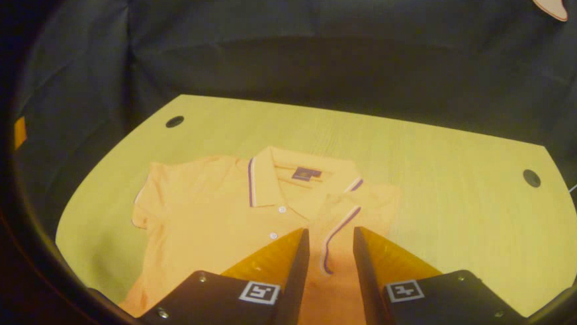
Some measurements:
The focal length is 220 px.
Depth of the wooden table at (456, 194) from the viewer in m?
0.261
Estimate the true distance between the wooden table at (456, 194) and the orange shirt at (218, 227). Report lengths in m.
0.366
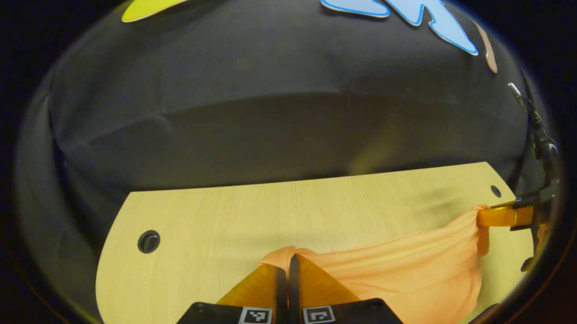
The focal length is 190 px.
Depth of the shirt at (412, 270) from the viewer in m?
0.172
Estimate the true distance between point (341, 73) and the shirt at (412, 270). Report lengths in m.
0.367
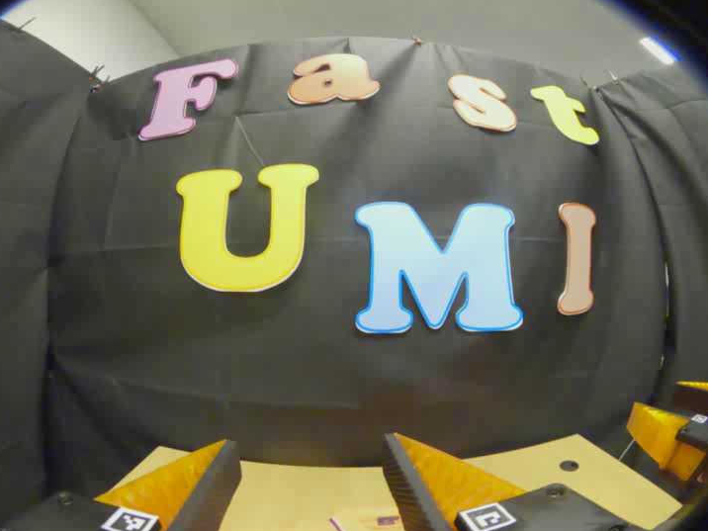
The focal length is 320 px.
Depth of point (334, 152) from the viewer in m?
0.835
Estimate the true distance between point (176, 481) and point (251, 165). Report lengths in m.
0.877
